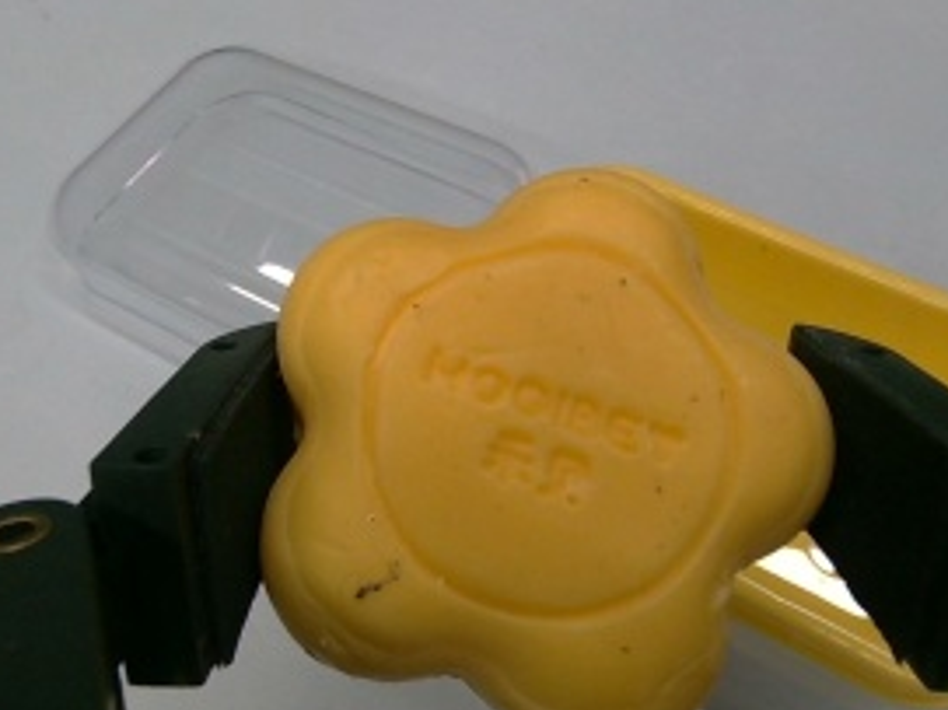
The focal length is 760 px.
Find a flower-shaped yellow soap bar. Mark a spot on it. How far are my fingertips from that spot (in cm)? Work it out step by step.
Where the fingertips would meet: at (531, 390), depth: about 11.2 cm
Flower-shaped yellow soap bar: at (568, 445), depth: about 7.1 cm
Forward = object depth - fingertip depth = 7.1 - 11.2 = -4.1 cm
Right of the fingertips: about 0.0 cm
Down from the fingertips: about 0.3 cm
Total distance = sqrt(forward^2 + right^2 + down^2) = sqrt((-4.1)^2 + 0.0^2 + 0.3^2) = 4.1 cm
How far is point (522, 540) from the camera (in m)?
0.070
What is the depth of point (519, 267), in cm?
7.3
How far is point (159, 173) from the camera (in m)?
0.253
